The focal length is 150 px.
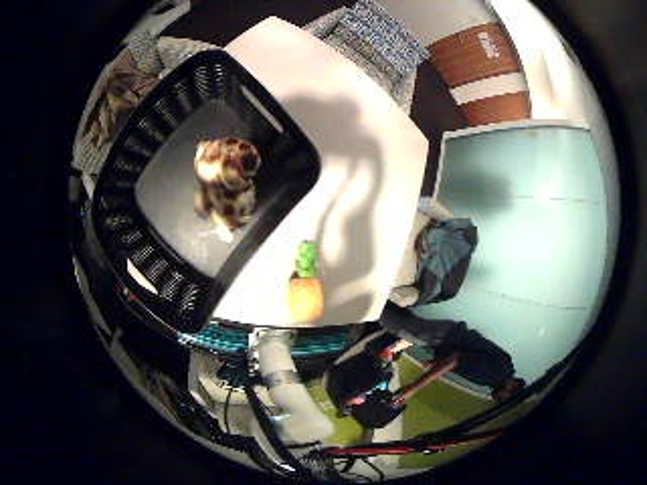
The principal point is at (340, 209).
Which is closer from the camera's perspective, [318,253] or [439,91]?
[318,253]

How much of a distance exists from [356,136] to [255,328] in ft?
2.012

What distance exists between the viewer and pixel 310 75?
31.9 cm

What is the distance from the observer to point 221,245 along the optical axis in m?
0.244

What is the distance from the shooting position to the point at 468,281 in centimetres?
127.7

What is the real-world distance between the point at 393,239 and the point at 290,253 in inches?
13.70

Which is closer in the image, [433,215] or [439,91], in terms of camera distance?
[433,215]

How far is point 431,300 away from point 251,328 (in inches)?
60.79

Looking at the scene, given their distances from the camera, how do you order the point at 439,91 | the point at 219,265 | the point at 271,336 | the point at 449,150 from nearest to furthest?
the point at 219,265
the point at 271,336
the point at 449,150
the point at 439,91

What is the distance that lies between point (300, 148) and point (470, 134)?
9.709 ft

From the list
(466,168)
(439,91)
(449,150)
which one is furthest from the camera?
(439,91)

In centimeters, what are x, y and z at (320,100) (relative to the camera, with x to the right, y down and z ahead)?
(-5.7, -27.7, 34.2)

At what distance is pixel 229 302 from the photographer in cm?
24.9

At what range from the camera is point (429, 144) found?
83.72 inches

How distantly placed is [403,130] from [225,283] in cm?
66.4

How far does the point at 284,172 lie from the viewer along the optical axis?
302 mm

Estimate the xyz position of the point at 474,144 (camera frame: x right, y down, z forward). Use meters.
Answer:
(2.091, -0.979, 1.784)

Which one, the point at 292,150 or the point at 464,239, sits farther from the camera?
the point at 464,239

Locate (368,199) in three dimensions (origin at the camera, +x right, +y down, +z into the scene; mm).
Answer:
(79, -21, 439)

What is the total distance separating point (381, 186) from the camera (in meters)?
0.462

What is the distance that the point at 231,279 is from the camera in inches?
6.02

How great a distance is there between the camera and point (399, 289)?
1017mm

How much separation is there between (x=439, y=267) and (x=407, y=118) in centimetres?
123.5
